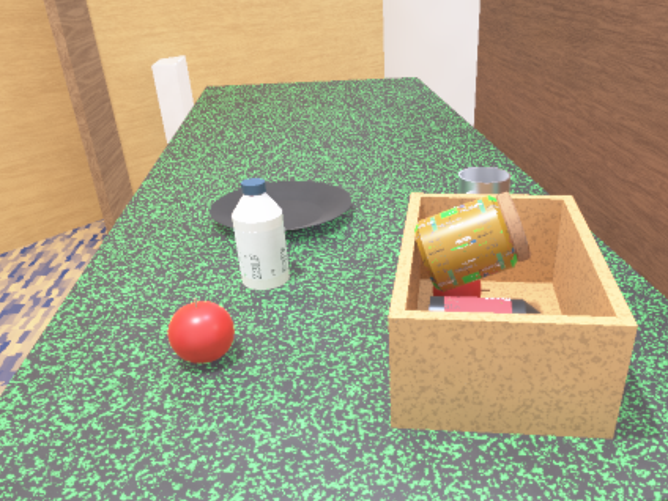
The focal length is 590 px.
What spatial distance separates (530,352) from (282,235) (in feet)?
1.311

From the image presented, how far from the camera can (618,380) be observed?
0.470 m

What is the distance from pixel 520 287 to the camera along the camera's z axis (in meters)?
0.747

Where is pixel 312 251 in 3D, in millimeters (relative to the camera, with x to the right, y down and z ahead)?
(-30, 2, 893)

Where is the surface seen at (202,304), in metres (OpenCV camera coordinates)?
(-0.138, 0.059, 0.640)

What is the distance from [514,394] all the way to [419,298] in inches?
10.14

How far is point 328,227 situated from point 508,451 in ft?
1.793

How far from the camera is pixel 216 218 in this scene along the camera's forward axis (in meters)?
0.976

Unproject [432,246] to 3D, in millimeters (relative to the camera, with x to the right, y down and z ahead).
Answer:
(101, -4, 598)

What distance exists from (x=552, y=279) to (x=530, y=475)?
34.2 cm

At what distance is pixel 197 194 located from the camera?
1.151 m

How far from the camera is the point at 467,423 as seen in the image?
516 mm

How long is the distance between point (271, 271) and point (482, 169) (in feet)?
1.221

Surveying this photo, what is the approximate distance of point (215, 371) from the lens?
25.03 inches

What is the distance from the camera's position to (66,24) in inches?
99.53

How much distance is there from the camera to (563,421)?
0.498 m

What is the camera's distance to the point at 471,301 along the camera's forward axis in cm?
59.5
